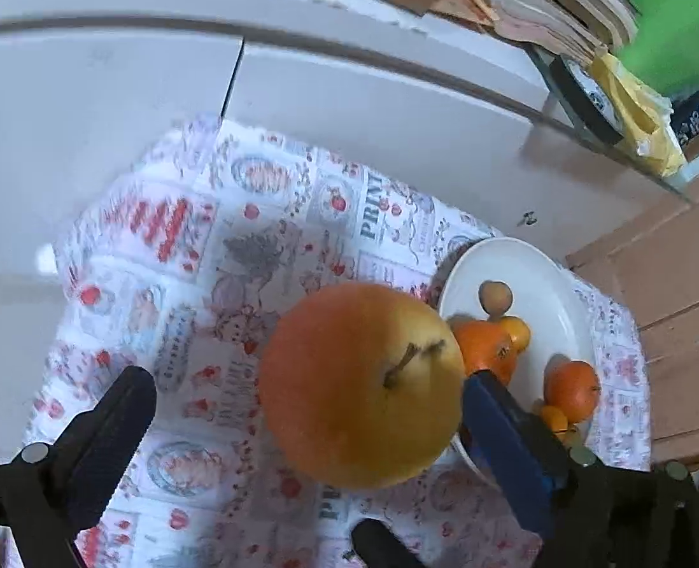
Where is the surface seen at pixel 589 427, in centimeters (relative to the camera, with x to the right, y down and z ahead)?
(20.8, 12.4, 27.4)

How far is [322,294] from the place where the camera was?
153 mm

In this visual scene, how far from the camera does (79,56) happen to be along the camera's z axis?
0.151 meters

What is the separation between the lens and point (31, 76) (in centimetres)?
14.6

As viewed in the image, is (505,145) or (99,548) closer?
(99,548)

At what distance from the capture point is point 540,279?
0.313 meters

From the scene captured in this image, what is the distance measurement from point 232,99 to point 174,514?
24.4cm

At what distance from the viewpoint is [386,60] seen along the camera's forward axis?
0.226 meters

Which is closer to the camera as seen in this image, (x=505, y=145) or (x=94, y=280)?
(x=94, y=280)

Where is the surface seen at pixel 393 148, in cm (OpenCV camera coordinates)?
(3.9, -11.4, 31.7)

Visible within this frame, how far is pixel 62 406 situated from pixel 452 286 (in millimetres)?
239

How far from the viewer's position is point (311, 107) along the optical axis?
25.2 cm

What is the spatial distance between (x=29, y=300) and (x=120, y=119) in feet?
1.149

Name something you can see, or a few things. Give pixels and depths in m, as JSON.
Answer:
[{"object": "big pear", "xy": [363, 384], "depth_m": 0.136}]

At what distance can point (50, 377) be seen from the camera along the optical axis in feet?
0.459

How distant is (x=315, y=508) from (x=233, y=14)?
0.263 m

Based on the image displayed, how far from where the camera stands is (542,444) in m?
0.077

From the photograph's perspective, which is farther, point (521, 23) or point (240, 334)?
point (521, 23)
